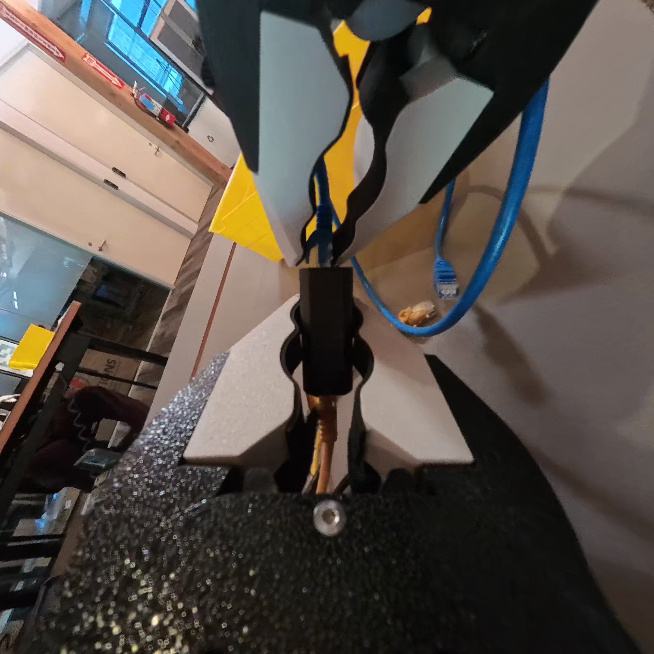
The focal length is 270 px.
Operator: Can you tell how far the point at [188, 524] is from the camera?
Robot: approx. 4.8 centimetres
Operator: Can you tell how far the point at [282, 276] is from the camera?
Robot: approx. 40.2 centimetres
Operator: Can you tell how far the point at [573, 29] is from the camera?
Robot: approx. 6.9 centimetres
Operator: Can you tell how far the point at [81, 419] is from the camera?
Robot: approx. 130.9 centimetres
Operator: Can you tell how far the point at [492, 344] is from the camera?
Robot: approx. 17.6 centimetres
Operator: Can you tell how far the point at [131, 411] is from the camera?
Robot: approx. 158.4 centimetres
